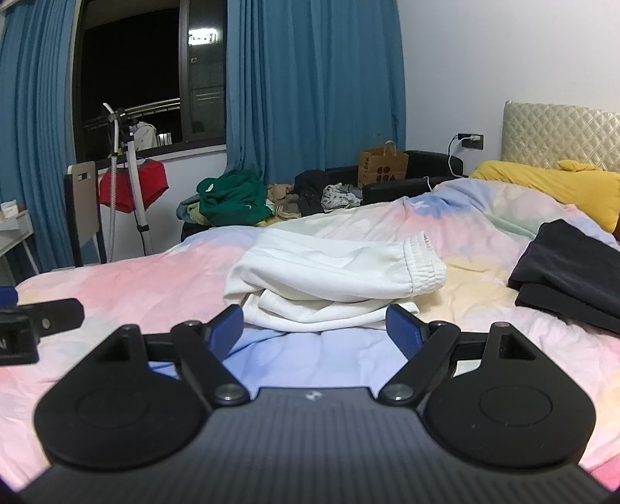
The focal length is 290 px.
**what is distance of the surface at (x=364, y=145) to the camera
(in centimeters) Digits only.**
209.6

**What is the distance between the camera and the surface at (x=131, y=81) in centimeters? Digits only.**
156.1

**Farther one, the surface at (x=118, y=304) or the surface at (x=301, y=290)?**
surface at (x=118, y=304)

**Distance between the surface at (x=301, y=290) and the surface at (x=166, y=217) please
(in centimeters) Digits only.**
168.7

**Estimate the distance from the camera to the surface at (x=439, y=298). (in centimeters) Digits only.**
51.1

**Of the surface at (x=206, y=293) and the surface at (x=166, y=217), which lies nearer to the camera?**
surface at (x=206, y=293)

